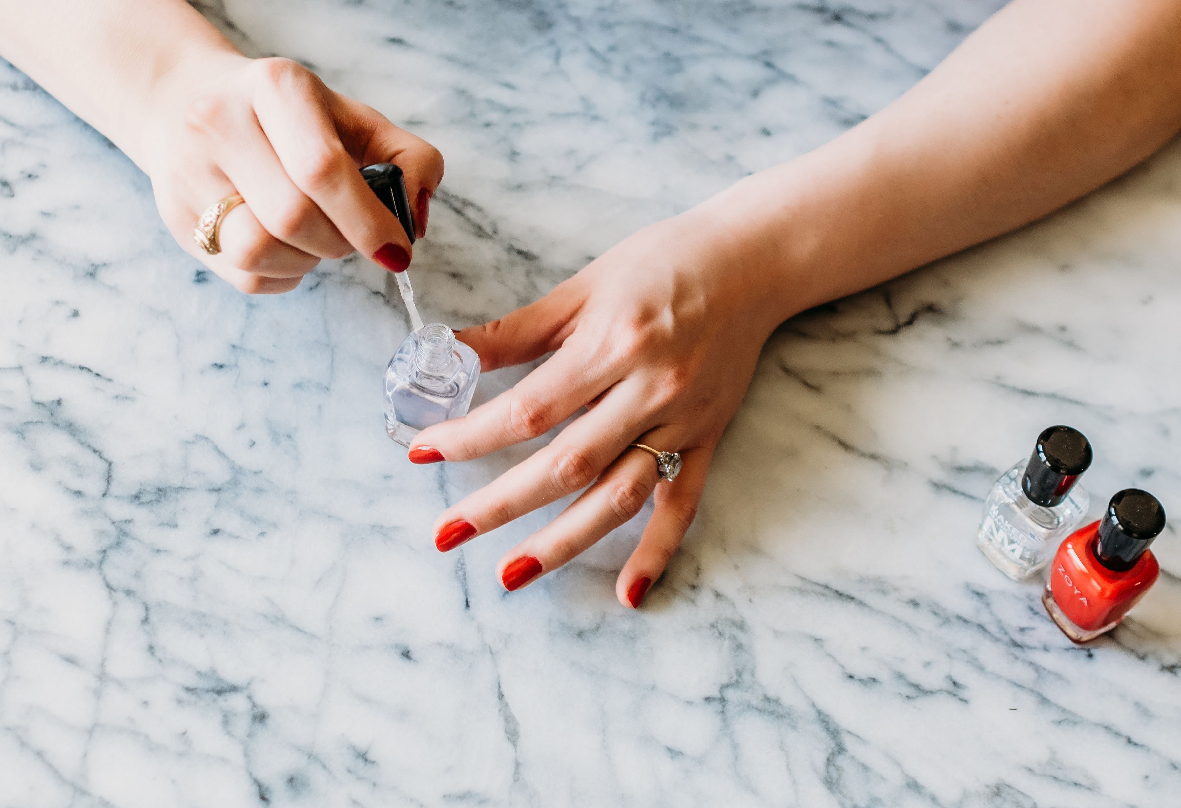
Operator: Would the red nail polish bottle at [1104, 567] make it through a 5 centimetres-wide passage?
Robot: Yes.
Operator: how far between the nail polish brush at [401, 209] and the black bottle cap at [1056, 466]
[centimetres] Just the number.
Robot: 25.0
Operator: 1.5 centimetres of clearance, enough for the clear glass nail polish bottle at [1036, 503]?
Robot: No.
